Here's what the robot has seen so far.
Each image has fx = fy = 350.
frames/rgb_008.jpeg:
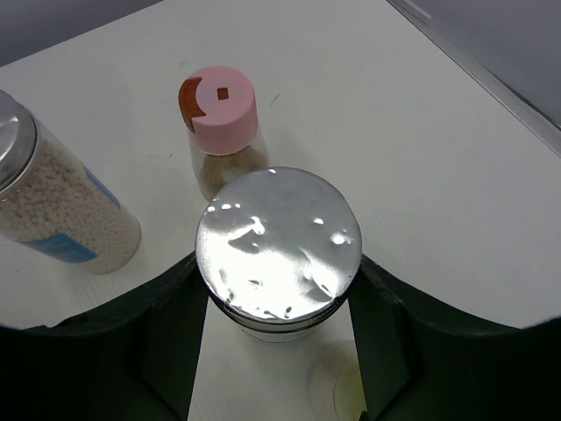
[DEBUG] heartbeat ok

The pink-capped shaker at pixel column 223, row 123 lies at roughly 20 centimetres from the camera.
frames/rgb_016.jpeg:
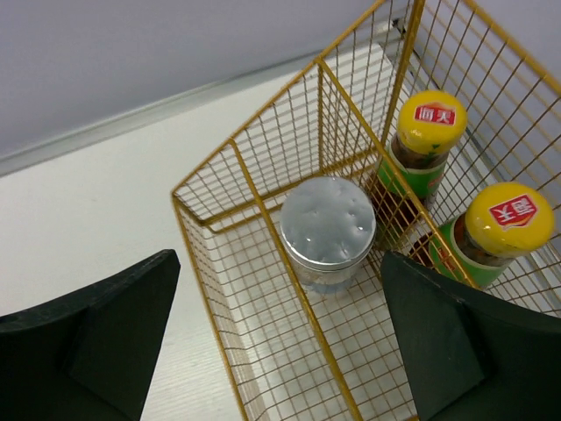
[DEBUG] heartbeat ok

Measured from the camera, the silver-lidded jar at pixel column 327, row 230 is 20 centimetres away.
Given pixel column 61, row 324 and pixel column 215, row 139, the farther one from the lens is pixel column 215, row 139.
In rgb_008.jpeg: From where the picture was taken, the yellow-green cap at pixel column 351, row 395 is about 15 centimetres away.
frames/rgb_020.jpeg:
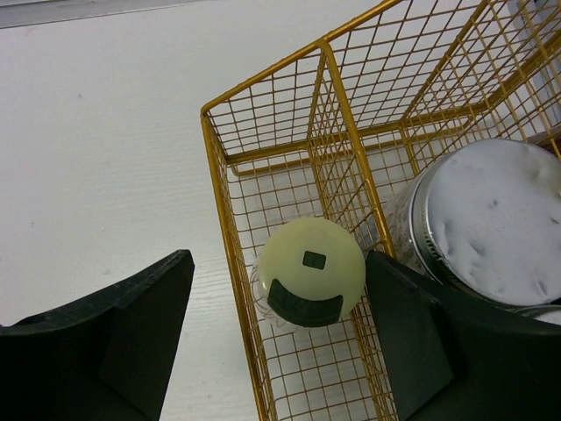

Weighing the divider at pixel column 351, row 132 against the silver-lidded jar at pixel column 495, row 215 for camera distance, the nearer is the silver-lidded jar.
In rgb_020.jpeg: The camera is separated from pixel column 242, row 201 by 31 centimetres.
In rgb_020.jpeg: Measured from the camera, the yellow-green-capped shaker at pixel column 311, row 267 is 15 centimetres away.
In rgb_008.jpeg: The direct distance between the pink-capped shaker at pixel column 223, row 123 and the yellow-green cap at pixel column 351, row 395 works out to 15 centimetres.
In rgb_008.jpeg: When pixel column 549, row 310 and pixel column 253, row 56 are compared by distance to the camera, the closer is pixel column 549, row 310.
